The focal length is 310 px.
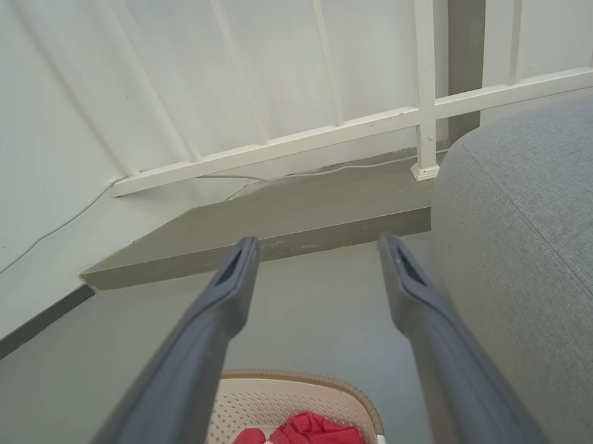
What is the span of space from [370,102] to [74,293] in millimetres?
1039

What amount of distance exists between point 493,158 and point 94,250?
0.982 meters

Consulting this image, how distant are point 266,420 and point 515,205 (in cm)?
43.0

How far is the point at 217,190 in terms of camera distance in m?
1.049

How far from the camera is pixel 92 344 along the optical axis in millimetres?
744

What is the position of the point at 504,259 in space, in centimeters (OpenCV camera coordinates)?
(18.9, 3.5, 26.5)

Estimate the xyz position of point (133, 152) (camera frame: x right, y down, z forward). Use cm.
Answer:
(-44.9, -19.3, 84.5)

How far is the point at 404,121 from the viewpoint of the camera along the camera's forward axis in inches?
27.29

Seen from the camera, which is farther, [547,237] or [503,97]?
[503,97]

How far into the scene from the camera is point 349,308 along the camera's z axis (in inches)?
23.85

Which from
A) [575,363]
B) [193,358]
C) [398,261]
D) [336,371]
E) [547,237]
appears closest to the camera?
[193,358]

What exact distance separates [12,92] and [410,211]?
93.0cm

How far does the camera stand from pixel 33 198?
747mm

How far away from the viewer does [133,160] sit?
839 millimetres

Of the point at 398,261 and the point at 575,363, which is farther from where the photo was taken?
the point at 575,363

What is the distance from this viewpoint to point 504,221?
277 millimetres

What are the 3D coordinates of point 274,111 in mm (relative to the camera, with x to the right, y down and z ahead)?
(-68, -347, 950)

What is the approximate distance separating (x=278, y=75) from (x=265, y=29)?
0.398ft

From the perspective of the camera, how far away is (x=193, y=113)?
0.927m

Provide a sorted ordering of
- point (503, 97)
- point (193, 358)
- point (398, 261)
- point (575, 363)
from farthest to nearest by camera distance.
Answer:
point (503, 97), point (575, 363), point (398, 261), point (193, 358)

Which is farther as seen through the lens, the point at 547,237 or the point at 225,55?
the point at 225,55

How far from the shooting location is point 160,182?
830 millimetres

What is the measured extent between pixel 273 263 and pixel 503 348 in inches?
22.66
